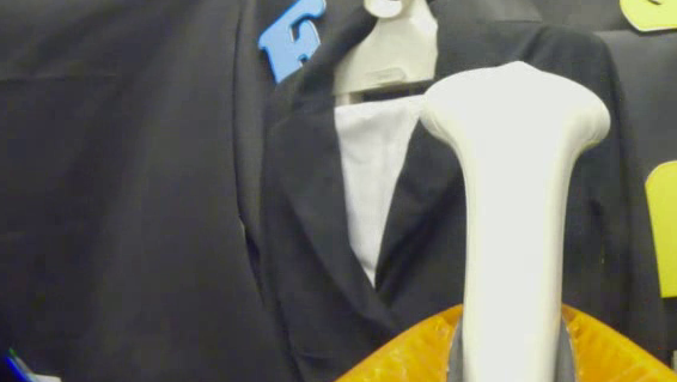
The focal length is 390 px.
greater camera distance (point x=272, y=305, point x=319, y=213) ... point x=272, y=305
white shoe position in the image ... not found
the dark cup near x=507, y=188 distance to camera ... can't see any dark cup
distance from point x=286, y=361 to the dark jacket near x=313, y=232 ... 11.0 inches
